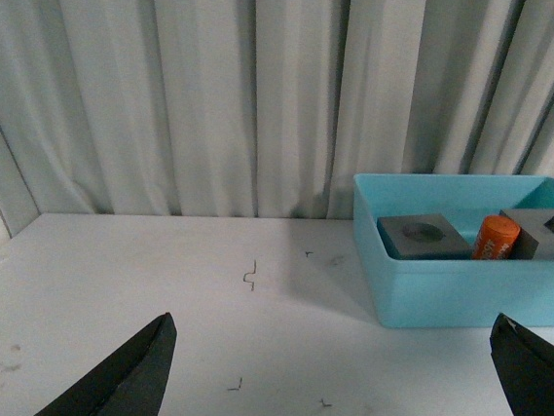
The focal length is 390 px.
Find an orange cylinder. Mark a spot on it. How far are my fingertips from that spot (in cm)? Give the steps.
Where the fingertips would meet: pixel (323, 318), depth ≈ 10.2 cm
Orange cylinder: pixel (498, 233), depth ≈ 47.1 cm
Forward = object depth - fingertip depth = 47.1 - 10.2 = 36.9 cm
Right of the fingertips ≈ 24.6 cm
Down from the fingertips ≈ -2.6 cm
Distance = sqrt(forward^2 + right^2 + down^2) = sqrt(36.9^2 + 24.6^2 + (-2.6)^2) = 44.4 cm
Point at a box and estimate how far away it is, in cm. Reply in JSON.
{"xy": [417, 293], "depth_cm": 42.8}
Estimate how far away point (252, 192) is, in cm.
66.4
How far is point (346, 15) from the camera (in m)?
0.518
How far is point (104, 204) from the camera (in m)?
0.680
